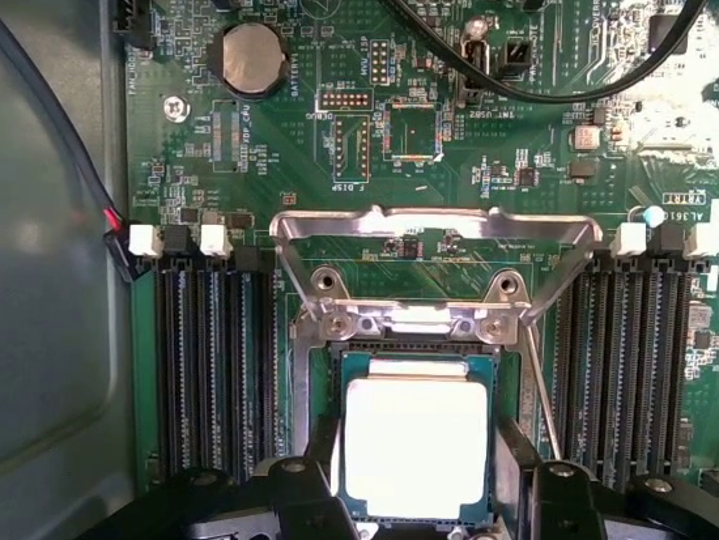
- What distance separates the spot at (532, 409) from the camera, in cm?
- Its depth is about 15.7cm.
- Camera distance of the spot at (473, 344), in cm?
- I'd estimate 15.4cm.
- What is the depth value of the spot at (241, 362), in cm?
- 16.3cm, roughly.
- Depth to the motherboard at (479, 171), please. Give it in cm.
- The camera is 15.7cm from the motherboard at (479, 171).
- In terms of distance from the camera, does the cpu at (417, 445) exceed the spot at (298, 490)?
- yep
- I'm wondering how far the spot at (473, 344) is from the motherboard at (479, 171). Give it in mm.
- Roughly 52mm.
